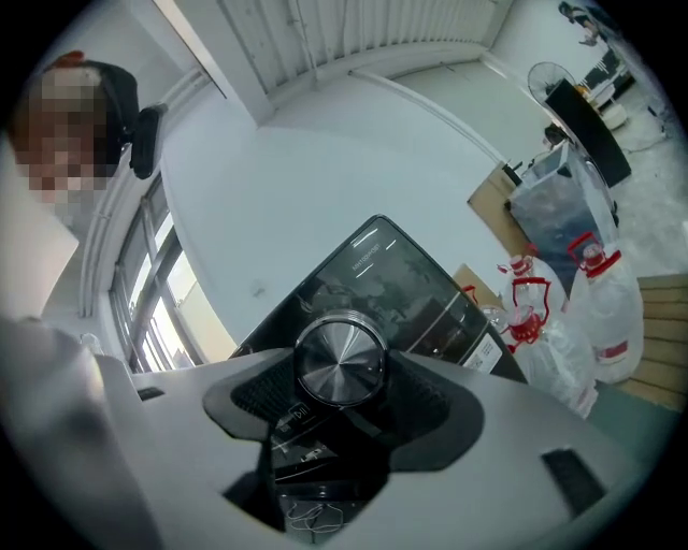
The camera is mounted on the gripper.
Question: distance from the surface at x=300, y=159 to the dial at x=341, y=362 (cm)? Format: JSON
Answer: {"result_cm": 127.1}

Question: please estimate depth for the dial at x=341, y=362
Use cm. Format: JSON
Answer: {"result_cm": 9.2}

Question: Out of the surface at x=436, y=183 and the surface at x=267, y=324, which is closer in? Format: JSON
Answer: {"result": "surface at x=267, y=324"}

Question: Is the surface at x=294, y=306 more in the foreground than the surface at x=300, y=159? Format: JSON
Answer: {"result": true}

